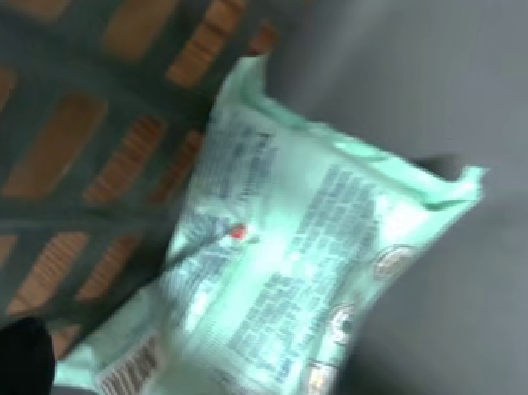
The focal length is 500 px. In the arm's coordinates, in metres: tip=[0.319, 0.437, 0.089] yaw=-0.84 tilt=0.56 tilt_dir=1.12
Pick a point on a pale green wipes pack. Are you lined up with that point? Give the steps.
Pale green wipes pack: at (313, 215)
Spot straight below the gripper: (331, 312)
Gap right in the image ≈ -0.003 m
Gap up in the image ≈ 0.025 m
Image right, in the arm's axes = (cos(yaw), sin(yaw)) = (cos(-0.84), sin(-0.84)) = (0.667, -0.745)
Image up, in the arm's axes = (-sin(yaw), cos(yaw)) = (0.745, 0.667)
Move = gap right × image right + gap up × image up = -0.003 × (0.667, -0.745) + 0.025 × (0.745, 0.667) = (0.017, 0.019) m
Target = tip + move = (0.319, 0.437) + (0.017, 0.019) = (0.336, 0.456) m
Distance to move = √(0.017² + 0.019²) = 0.025 m
Lined up (within 0.02 m)? 0.025 ≥ 0.02, so no
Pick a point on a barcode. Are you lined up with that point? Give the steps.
Barcode: at (125, 378)
Spot straight below the gripper: (331, 312)
Gap right in the image ≈ -0.064 m
Gap up in the image ≈ -0.026 m
Image right, in the arm's axes = (cos(yaw), sin(yaw)) = (cos(-0.84), sin(-0.84)) = (0.667, -0.745)
Image up, in the arm's axes = (-sin(yaw), cos(yaw)) = (0.745, 0.667)
Move = gap right × image right + gap up × image up = -0.064 × (0.667, -0.745) + (-0.026) × (0.745, 0.667) = (-0.062, 0.030) m
Target = tip + move = (0.319, 0.437) + (-0.062, 0.030) = (0.257, 0.467) m
Distance to move = √((-0.062)² + 0.030²) = 0.069 m
Lined up (within 0.02 m)? 0.069 ≥ 0.02, so no
